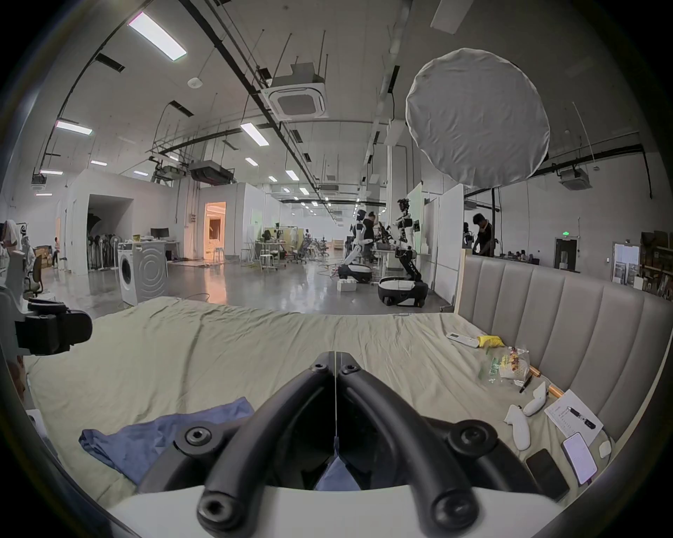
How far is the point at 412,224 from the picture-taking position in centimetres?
250.4

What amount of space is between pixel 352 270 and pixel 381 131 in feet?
16.451

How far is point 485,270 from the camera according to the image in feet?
2.595

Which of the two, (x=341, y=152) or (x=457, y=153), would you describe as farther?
(x=341, y=152)

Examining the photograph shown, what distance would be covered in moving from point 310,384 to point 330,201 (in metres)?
7.633

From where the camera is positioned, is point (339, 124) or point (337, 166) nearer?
point (339, 124)

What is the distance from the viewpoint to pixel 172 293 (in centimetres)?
264.3

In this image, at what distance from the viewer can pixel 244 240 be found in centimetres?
668.3

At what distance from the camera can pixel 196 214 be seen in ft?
20.870

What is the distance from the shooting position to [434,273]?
3.371 m

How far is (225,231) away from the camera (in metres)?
6.614

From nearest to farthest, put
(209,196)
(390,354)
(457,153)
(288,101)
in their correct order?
(390,354) < (457,153) < (288,101) < (209,196)

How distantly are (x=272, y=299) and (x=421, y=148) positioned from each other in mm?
2761

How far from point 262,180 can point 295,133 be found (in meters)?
2.363

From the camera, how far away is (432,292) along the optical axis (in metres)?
3.376

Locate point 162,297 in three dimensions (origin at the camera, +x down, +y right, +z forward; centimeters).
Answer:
(19.7, -119.1, 100.7)

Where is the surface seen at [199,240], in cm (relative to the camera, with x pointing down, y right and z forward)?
(-110.2, -528.8, 645.0)

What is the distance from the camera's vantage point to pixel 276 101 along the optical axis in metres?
2.492

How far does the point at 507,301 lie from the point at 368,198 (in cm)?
716.4

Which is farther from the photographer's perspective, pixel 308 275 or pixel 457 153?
pixel 308 275

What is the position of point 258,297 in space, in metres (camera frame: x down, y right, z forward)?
(0.463, -1.251, 3.016)

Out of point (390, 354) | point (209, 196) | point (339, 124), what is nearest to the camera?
point (390, 354)

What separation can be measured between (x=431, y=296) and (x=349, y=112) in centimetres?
569.8
